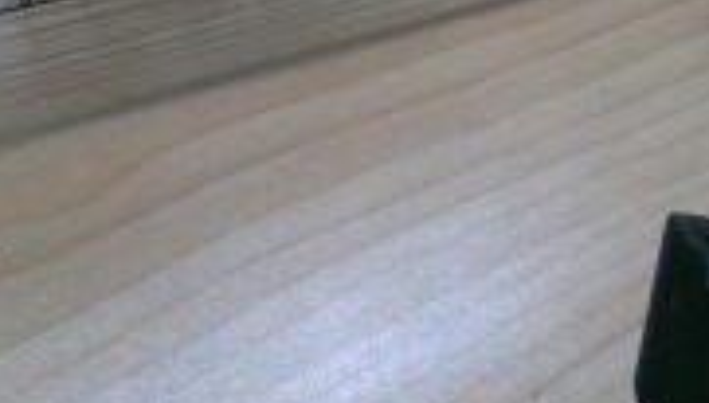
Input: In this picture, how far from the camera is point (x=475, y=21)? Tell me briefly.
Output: 0.213 m.
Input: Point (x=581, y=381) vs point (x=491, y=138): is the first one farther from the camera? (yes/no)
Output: No.
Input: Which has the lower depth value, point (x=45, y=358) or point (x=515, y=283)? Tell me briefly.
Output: It looks like point (x=45, y=358) is nearer.
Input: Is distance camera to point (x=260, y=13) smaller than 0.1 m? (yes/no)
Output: No.
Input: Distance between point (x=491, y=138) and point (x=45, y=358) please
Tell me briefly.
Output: 0.105 m or so.
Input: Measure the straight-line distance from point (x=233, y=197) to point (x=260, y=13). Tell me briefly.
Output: Looks like 0.054 m.
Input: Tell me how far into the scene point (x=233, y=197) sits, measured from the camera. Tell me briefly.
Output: Its depth is about 0.163 m.
